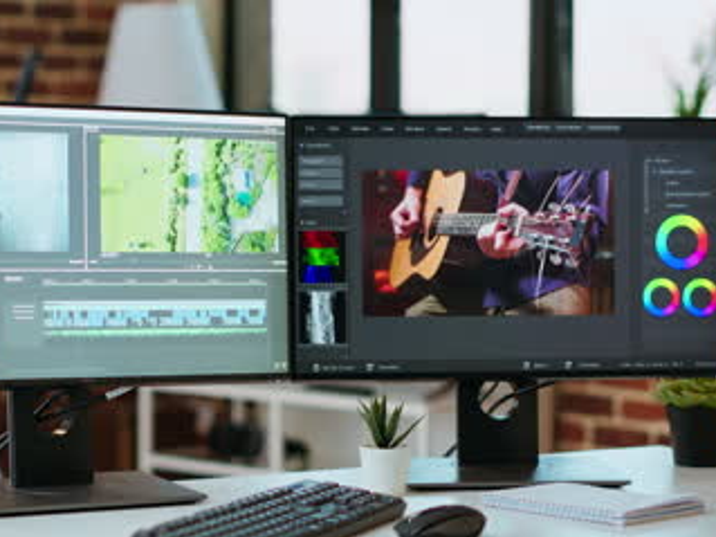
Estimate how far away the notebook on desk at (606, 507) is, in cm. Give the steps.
Edges: (487, 493), (697, 514)
Real span: about 26.9 cm
Span in pixels = sqrt((697 - 487)^2 + (514 - 493)^2) = 211 px
Focal length: about 2170 px
Distance from the camera = focal length * real span / span in pixels = 2170 * 26.9 / 211 = 276.6 cm
